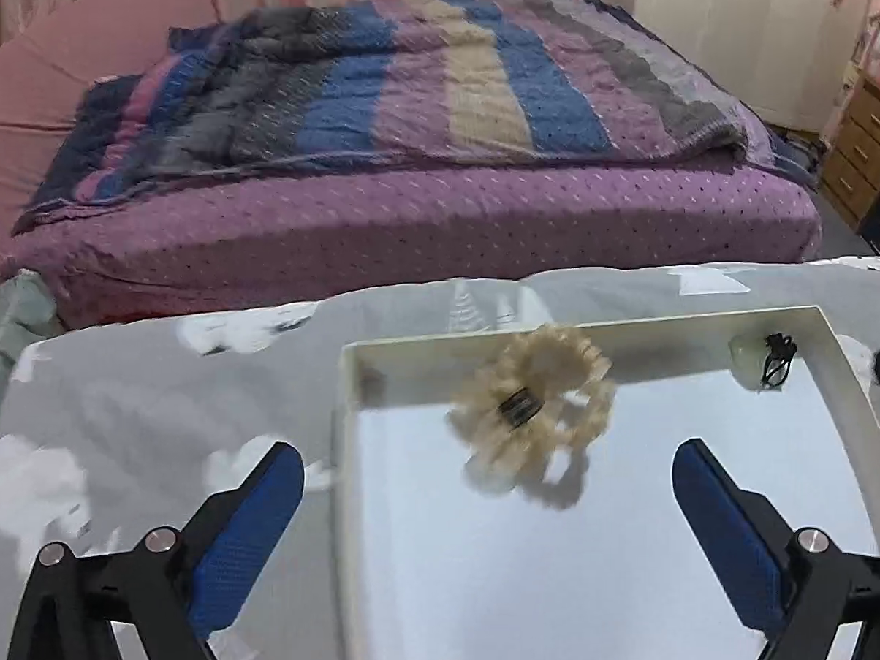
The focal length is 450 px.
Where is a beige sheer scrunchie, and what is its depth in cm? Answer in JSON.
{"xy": [515, 407], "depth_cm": 22.6}
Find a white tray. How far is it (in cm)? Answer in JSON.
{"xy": [548, 647], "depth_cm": 17.1}
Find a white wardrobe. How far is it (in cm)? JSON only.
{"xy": [763, 31], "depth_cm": 168.1}
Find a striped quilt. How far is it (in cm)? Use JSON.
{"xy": [463, 74], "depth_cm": 103.1}
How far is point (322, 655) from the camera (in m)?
0.16
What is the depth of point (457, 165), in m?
0.84
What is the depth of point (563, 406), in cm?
25.1
